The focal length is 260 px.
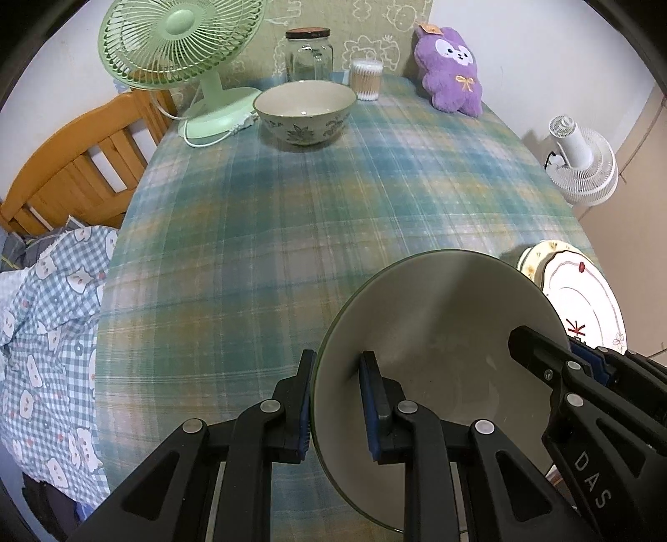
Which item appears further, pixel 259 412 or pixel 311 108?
pixel 311 108

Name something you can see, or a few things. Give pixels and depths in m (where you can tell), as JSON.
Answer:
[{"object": "wooden chair", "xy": [78, 167]}, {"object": "plaid tablecloth", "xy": [333, 200], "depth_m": 0.258}, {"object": "green desk fan", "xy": [179, 58]}]

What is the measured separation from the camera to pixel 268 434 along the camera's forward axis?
68 millimetres

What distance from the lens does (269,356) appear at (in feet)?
0.63

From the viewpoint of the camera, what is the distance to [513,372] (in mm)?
115

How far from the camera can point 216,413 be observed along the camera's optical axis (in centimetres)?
17.1

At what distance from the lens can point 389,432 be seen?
0.230ft

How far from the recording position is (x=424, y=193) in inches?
10.59

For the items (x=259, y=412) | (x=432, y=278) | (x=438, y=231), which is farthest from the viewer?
(x=438, y=231)

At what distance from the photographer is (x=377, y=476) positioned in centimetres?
9.5

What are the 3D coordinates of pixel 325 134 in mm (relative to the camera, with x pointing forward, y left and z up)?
(257, 12, 181)

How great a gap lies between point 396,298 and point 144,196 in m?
0.35

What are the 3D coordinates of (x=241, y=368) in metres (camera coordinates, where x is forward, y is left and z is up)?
(0.188, 0.075, -0.062)

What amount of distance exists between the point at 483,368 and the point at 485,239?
17.6cm

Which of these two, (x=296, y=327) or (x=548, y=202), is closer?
(x=296, y=327)

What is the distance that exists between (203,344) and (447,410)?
0.631 feet

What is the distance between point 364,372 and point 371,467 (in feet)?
0.16

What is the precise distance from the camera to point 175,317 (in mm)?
201
